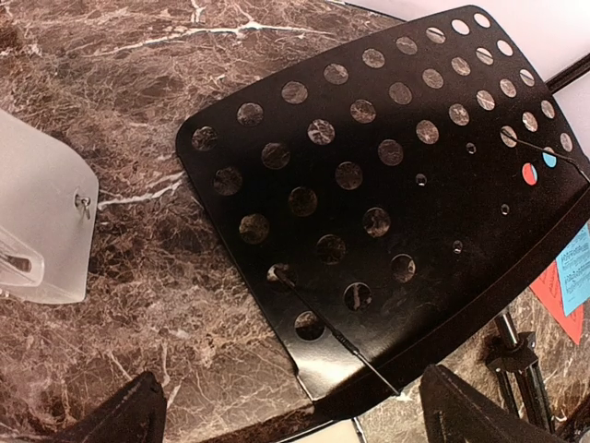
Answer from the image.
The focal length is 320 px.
The distance between the lens and the plate seen at (369, 185) is 24.5cm.
From the lens, the metronome seen at (41, 231) is about 14.4cm away.
Seen from the camera, of the surface at (350, 119) and the surface at (147, 414) the further one is the surface at (350, 119).
The surface at (548, 198) has a depth from the camera of 24.4cm.
The straight-line distance between the plate seen at (369, 185) and the metronome seen at (41, 231) is 23.2cm.
The scene depth at the surface at (269, 137) is 25.0cm.
The 3D distance between the surface at (210, 251) and the surface at (350, 119) comes to 15.7cm.
